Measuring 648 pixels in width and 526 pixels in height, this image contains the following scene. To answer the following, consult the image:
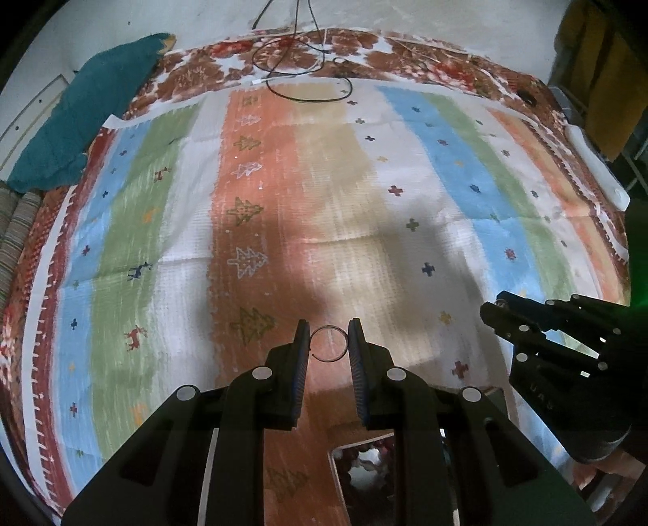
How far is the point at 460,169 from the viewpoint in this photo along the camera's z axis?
34.0 cm

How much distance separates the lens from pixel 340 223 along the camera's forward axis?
0.28 m

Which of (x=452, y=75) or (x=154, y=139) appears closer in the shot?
(x=154, y=139)

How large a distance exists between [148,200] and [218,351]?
0.795ft

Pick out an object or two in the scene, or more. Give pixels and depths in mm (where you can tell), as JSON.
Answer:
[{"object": "striped cloth", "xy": [332, 211], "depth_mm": 284}, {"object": "mirrored tray", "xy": [365, 469], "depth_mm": 164}, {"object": "thin wire ring", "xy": [330, 345]}, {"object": "black cable", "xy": [310, 101]}, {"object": "teal pillow", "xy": [81, 113]}]

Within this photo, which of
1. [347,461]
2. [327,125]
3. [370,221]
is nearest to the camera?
[347,461]

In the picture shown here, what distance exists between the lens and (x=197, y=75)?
0.44 m

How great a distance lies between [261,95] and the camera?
0.39 metres

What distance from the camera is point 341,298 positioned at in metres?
0.24

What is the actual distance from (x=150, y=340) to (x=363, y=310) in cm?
22.0

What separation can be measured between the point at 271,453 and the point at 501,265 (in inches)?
12.95

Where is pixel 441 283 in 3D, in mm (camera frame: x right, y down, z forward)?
(123, 18, 252)

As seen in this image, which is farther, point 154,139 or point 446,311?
point 154,139

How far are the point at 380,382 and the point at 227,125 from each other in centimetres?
42.9

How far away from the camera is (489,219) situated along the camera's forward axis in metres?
0.29

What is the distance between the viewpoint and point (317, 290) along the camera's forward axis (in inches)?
9.47

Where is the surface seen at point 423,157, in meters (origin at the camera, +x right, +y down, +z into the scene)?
(0.148, -0.170, 0.341)

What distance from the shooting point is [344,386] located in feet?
0.66
